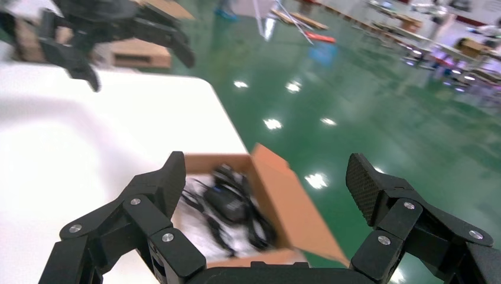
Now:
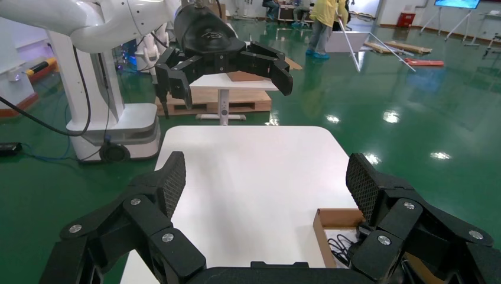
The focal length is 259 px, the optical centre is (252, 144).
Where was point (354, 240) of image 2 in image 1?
[210, 184]
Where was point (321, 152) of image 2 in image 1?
[197, 103]
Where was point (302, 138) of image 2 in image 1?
[180, 88]
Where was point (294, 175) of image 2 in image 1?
[162, 124]
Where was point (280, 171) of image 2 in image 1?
[147, 120]
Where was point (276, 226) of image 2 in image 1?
[129, 175]
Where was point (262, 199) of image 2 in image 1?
[119, 148]
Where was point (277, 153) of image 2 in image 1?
[148, 102]
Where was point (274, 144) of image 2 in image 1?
[146, 93]
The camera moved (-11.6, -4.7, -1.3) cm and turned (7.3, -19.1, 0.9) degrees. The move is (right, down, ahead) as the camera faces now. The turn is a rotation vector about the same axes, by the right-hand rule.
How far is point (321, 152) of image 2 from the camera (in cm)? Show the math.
Same point in image 1: (197, 103)
Lens distortion: small
Corrected for the turn = (197, 103) rotated by (-7.3, 19.1, -0.9) degrees = (284, 137)
Parallax in x = 284 - 321 = -37 px
Pixels from centre = 284 - 252 = 32 px
Depth = (focal length * move right - pixels from centre * move ahead) / parallax = (259 * (-11.6) - 32 * (-1.3)) / (-37) = (-3004.4 - (-41.6)) / (-37) = -2962.8 / (-37) = 80.1 cm
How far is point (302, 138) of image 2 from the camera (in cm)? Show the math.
Same point in image 1: (180, 88)
Lens distortion: small
Corrected for the turn = (180, 88) rotated by (-7.3, 19.1, -0.9) degrees = (268, 124)
Parallax in x = 268 - 302 = -34 px
Pixels from centre = 268 - 252 = 16 px
Depth = (focal length * move right - pixels from centre * move ahead) / parallax = (259 * (-11.6) - 16 * (-1.3)) / (-34) = (-3004.4 - (-20.8)) / (-34) = -2983.6 / (-34) = 87.8 cm
